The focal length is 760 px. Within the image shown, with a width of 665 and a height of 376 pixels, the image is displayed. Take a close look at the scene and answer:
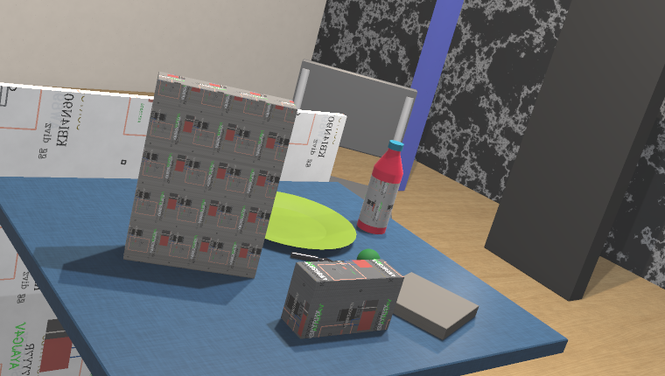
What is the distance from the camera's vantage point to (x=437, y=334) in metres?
1.194

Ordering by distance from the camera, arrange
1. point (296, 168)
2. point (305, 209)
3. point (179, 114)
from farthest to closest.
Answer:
point (296, 168), point (305, 209), point (179, 114)

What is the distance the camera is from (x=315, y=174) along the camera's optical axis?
182.6 centimetres

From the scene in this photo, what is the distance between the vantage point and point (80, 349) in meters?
0.958

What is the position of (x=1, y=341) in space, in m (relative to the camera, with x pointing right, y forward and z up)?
(-0.658, 1.521, -0.305)

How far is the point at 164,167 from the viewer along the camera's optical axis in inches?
44.37

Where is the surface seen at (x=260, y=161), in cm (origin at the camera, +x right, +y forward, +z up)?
(-10.9, 115.2, 4.0)

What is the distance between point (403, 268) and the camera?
55.93 inches

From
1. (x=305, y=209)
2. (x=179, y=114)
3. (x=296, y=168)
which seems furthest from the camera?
(x=296, y=168)

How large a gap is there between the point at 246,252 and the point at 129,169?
0.448 m

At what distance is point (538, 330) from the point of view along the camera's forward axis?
131.7cm

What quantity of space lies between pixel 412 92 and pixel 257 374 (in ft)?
6.055

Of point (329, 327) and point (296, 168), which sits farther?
point (296, 168)

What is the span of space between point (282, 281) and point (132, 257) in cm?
23.9

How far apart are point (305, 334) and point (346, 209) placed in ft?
1.945

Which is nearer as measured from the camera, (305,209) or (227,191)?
(227,191)

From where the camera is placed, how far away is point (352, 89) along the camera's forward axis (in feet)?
8.818

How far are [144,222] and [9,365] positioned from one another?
2.065 feet

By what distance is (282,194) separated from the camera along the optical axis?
1.582 meters

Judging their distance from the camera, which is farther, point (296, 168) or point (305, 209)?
point (296, 168)

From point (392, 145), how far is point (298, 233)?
0.259 m

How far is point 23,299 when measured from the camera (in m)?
1.511

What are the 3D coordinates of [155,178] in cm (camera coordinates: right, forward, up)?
(-26.2, 113.1, 1.4)
